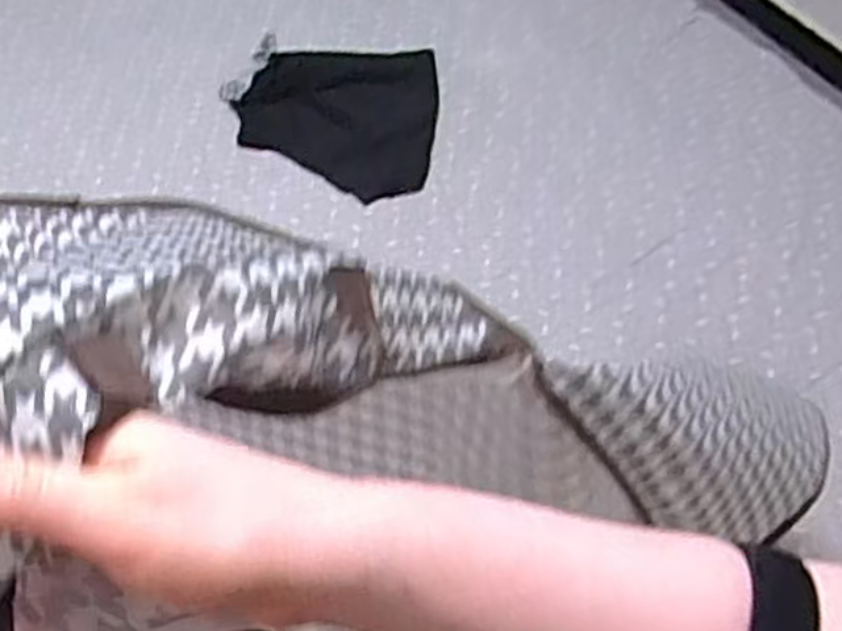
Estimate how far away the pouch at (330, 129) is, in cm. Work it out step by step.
Endpoints: (220, 96), (440, 96)
Real size ≈ 31.1 cm
Size in the image = 440 − 220 = 220 px
Focal length ≈ 960 px
Distance from the camera = focal length × real size / size in the image = 960 × 31.1 / 220 = 135.7 cm
